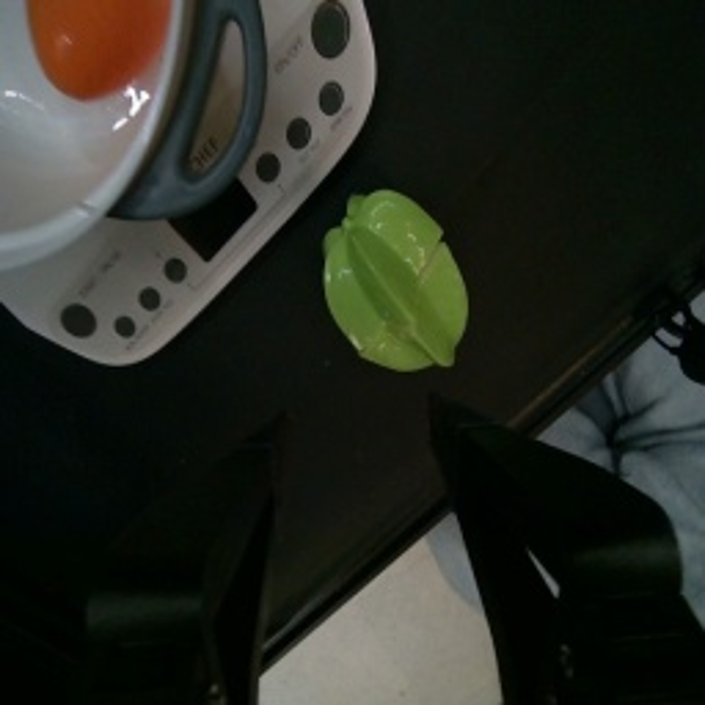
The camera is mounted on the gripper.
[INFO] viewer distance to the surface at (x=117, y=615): 0.07 m.
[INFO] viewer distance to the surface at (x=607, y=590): 0.07 m.
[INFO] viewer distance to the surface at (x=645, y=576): 0.07 m.
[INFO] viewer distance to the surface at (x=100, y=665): 0.07 m.
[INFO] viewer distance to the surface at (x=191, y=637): 0.07 m.
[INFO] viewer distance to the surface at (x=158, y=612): 0.07 m.
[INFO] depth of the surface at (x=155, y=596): 0.07 m.
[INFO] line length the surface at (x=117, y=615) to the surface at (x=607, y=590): 0.08 m.
